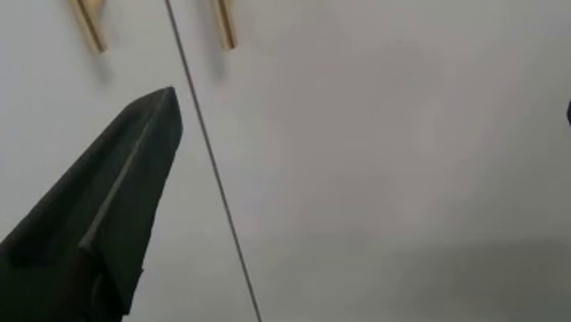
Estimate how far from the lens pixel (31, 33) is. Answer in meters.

About 0.383 metres

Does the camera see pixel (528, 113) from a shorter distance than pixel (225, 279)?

Yes

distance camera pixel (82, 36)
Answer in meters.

About 0.383 metres

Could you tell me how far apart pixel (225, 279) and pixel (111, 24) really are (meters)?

About 0.336 metres

